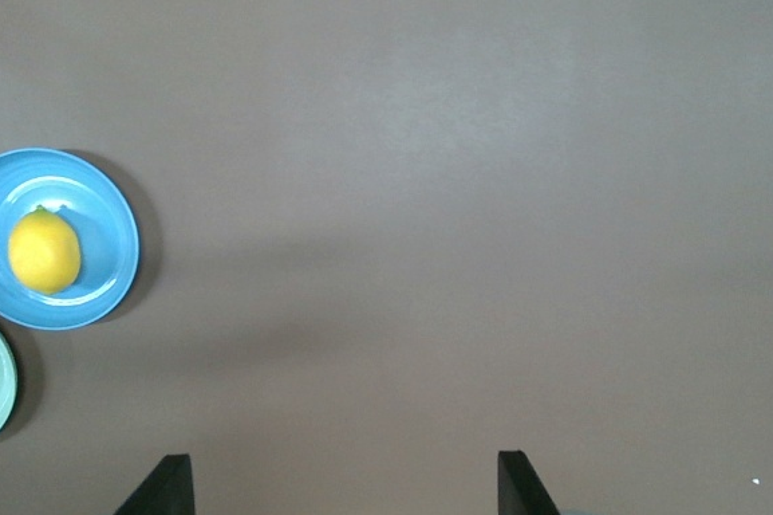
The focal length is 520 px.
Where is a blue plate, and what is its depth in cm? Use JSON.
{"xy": [22, 180], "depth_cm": 55.1}
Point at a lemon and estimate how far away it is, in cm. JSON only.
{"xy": [43, 240], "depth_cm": 51.8}
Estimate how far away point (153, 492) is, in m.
0.124
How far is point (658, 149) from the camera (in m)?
0.578
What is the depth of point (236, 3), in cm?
53.8
